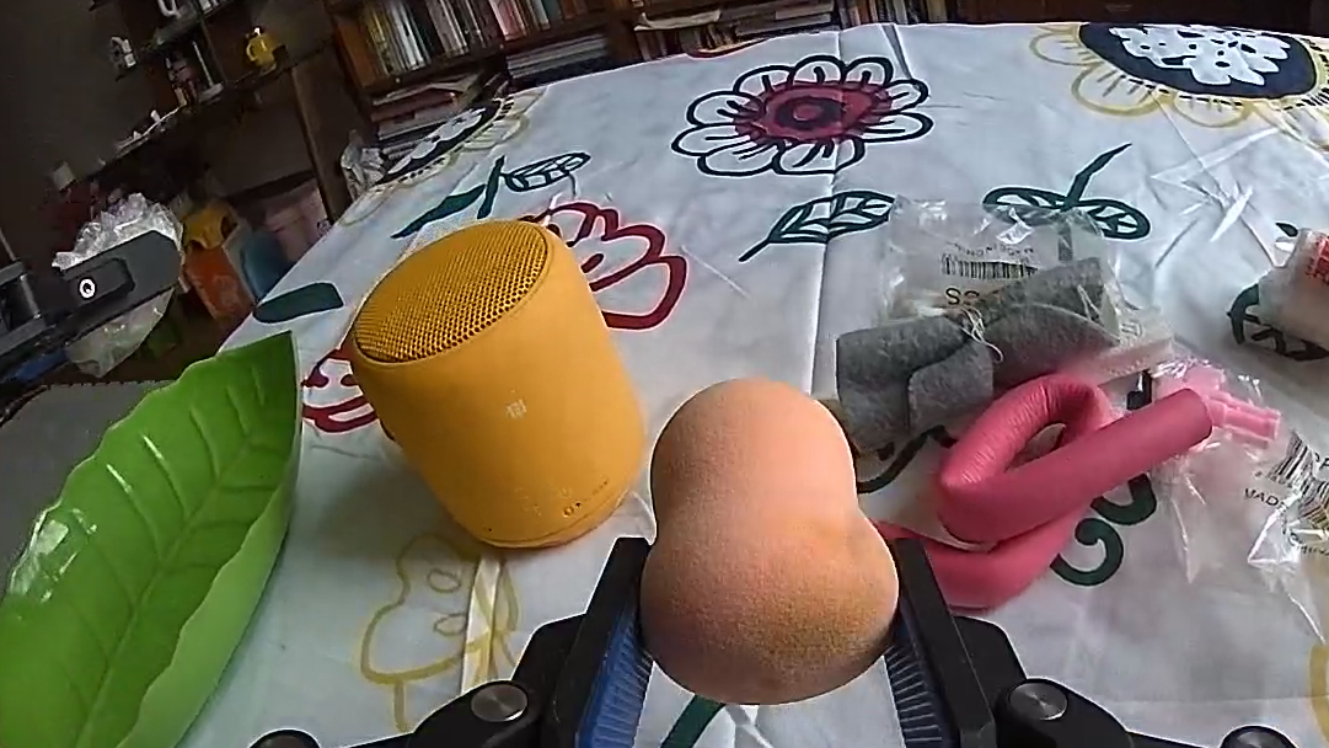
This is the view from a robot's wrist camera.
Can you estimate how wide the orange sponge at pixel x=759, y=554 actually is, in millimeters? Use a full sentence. The real-world width of the orange sponge at pixel x=759, y=554 is close to 33 millimeters.
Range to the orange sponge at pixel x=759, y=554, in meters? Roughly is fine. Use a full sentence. The camera is separated from the orange sponge at pixel x=759, y=554 by 0.10 meters.
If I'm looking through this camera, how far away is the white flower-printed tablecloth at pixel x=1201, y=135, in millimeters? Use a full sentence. From the lens, the white flower-printed tablecloth at pixel x=1201, y=135 is about 322 millimeters away.
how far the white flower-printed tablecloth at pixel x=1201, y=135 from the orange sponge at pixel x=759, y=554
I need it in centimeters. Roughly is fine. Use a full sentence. From the white flower-printed tablecloth at pixel x=1201, y=135 to the orange sponge at pixel x=759, y=554 it is 34 centimeters.
